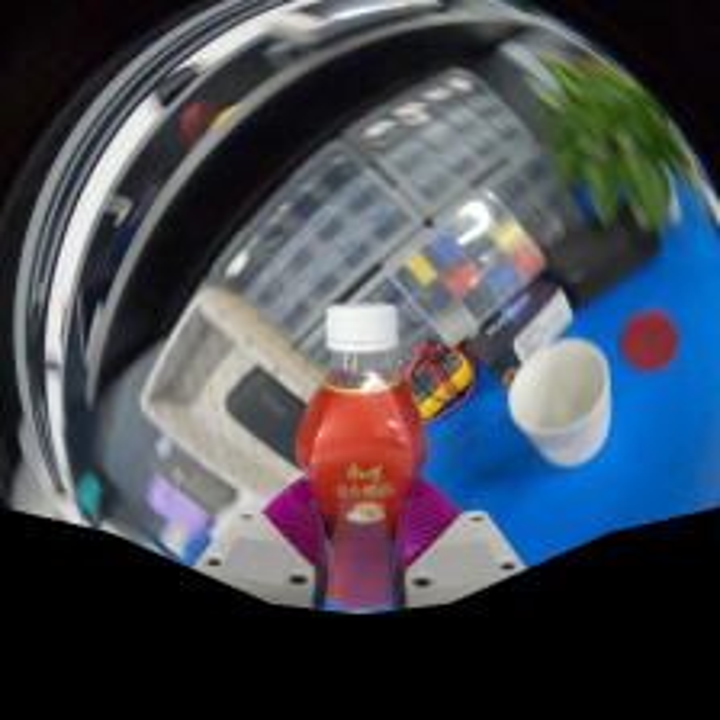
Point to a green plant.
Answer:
(605, 136)

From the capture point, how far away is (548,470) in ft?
0.661

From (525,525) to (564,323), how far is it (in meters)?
0.253

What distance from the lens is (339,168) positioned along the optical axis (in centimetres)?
32.2

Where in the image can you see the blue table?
(612, 483)

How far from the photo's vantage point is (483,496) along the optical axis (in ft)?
0.787

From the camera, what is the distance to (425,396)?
0.365m

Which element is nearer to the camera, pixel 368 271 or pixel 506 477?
pixel 506 477

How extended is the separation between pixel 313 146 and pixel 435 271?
1.190 ft

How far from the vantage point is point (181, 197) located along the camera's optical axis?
225mm

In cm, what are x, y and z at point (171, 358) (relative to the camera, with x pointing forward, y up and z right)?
(35.1, 0.0, -28.5)

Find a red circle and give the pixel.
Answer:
[654,339]

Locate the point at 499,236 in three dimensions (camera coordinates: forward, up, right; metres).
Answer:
(0.318, 0.164, 0.185)

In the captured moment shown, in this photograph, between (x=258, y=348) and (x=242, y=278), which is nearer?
(x=258, y=348)

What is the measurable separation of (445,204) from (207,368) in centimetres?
44.8

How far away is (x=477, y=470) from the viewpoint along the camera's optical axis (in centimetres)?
27.0

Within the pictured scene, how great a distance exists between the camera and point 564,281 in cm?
27.3

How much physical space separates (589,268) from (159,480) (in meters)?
0.876

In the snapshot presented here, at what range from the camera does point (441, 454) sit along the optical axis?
12.98 inches

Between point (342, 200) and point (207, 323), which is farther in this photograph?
point (207, 323)

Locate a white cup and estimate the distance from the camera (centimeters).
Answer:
[560, 400], 21.5 centimeters
